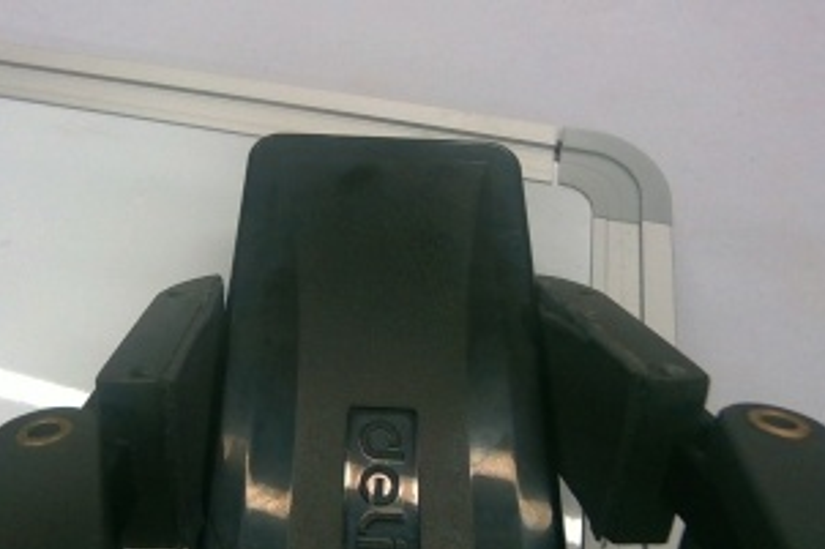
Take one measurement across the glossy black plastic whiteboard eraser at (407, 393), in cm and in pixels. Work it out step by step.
True size ≈ 4.5 cm
Edge pixels: (225, 393), (542, 393)
Size in the image = 542 - 225 = 317 px
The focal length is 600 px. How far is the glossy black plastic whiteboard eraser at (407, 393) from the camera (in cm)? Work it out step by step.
Depth = focal length · true size / size in the image = 600 · 4.5 / 317 = 8.5 cm
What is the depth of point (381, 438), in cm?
7.9
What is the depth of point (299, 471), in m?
0.077
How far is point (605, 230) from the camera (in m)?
0.136
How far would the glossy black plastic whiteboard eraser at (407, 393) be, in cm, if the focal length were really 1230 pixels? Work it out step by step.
Depth = focal length · true size / size in the image = 1230 · 4.5 / 317 = 17.5 cm
